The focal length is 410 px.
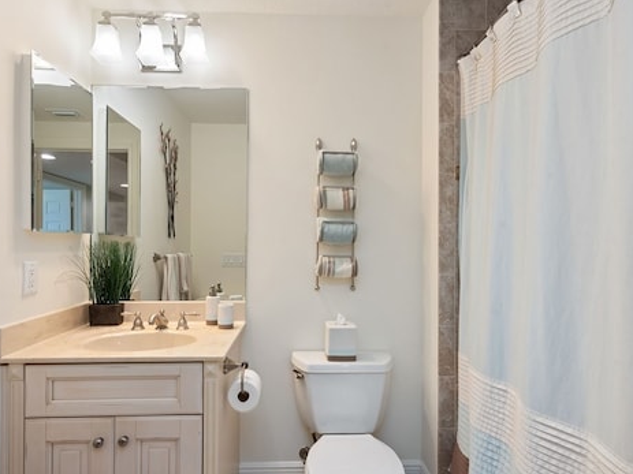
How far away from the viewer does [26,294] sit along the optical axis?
1.46 meters

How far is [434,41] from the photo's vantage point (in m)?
1.90

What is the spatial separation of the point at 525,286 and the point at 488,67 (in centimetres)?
83

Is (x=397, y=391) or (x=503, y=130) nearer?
(x=503, y=130)

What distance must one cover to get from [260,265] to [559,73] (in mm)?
1422

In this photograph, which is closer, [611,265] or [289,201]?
[611,265]

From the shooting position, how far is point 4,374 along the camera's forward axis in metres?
1.31

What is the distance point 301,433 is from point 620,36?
193 cm

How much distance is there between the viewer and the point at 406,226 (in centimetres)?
204

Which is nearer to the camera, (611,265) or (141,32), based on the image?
(611,265)

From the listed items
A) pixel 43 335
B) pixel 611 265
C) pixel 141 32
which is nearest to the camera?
pixel 611 265

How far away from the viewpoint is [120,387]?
1.35 metres

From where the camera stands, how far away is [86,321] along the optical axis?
1.90 m

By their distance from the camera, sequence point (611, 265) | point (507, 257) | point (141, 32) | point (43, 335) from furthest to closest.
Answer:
1. point (141, 32)
2. point (43, 335)
3. point (507, 257)
4. point (611, 265)

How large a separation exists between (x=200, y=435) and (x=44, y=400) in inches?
20.5

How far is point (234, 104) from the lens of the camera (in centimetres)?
200

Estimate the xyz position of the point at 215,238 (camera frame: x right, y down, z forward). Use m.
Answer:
(-0.50, 0.01, 2.00)

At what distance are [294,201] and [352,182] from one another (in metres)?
0.30

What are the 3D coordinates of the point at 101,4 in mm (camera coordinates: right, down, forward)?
(-1023, -1105, 1942)

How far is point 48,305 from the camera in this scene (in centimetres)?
160

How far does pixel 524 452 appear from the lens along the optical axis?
1.09m

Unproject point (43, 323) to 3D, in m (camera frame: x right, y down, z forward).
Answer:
(-1.04, 0.33, 1.54)

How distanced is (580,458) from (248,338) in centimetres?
141
